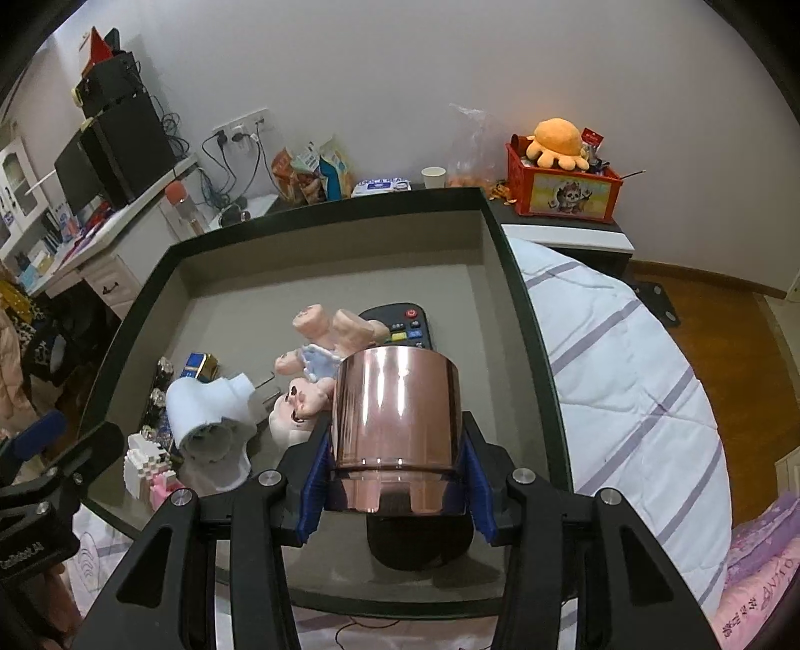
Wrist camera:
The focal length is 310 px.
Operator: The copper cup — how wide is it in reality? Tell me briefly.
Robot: The copper cup is approximately 4.2cm in width.
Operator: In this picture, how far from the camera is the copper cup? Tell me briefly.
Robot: The copper cup appears at a camera distance of 9.2cm.
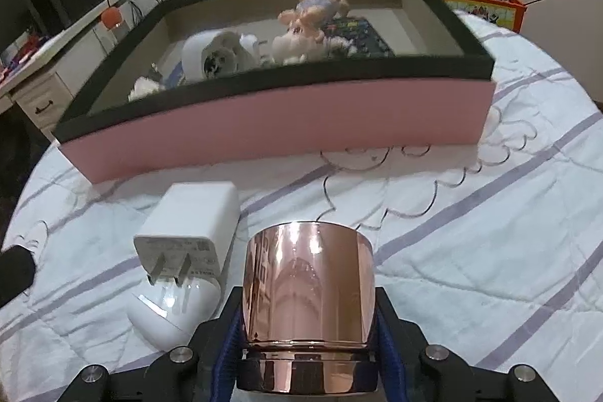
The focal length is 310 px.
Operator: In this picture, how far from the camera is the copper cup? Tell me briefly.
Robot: The copper cup appears at a camera distance of 8.9cm.
